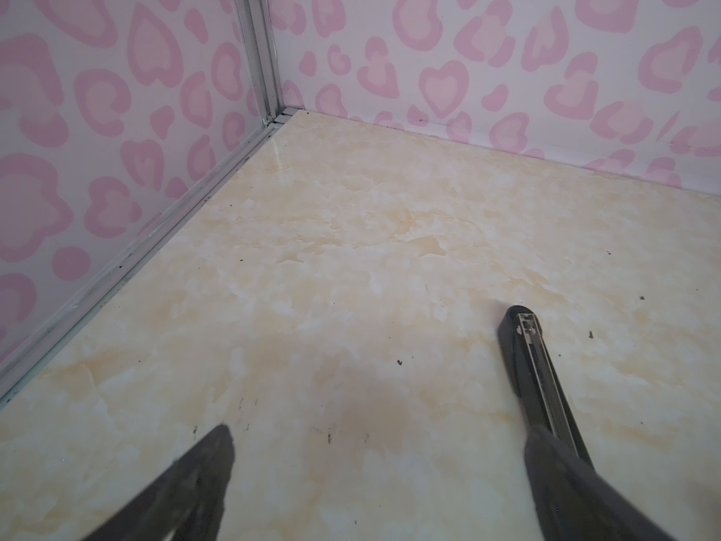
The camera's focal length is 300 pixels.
| the point at (44, 322) camera distance (centimeters) | 32 |
| nearer of the point at (78, 447) and the point at (24, 255) | point at (78, 447) |
| sensor-to-point at (630, 472) distance (centimeters) | 20 |
